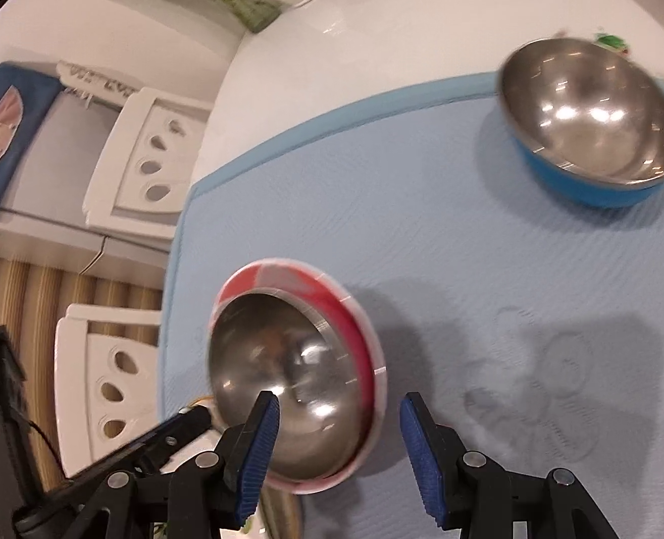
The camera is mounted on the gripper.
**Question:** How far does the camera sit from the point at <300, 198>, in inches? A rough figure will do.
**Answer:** I'd estimate 10 inches.

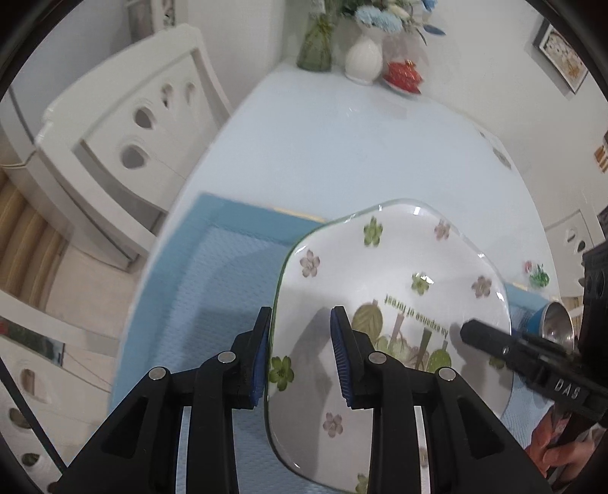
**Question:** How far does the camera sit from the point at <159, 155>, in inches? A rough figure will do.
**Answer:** I'd estimate 9 inches.

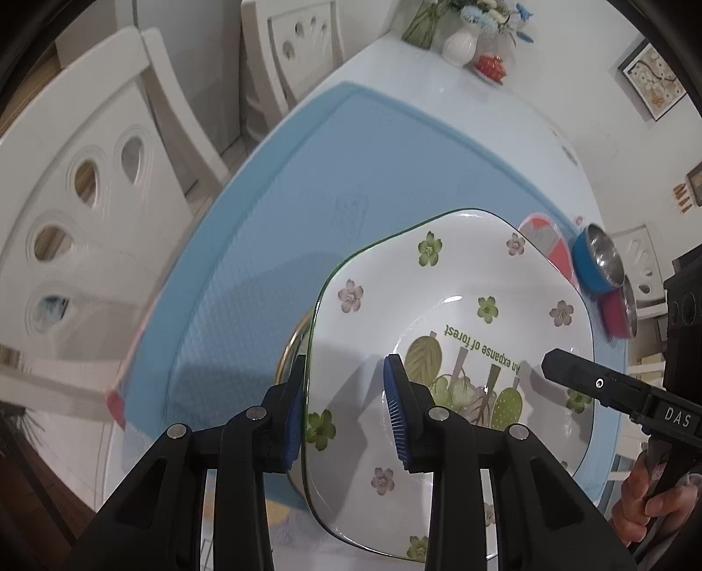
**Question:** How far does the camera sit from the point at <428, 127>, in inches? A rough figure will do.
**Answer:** I'd estimate 11 inches.

